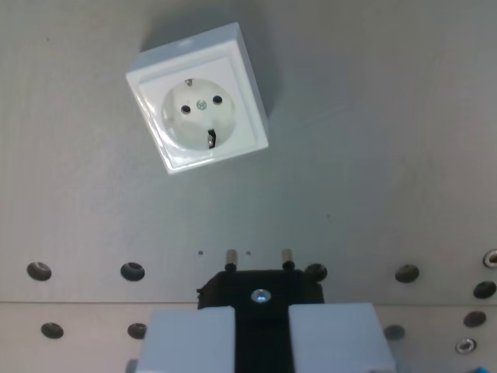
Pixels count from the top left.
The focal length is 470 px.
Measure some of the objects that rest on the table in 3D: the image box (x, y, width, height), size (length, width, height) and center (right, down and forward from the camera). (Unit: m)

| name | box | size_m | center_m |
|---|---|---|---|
| white power socket | [127, 23, 141, 150] | [0.061, 0.061, 0.052] | [-0.025, -0.053, 0.271] |

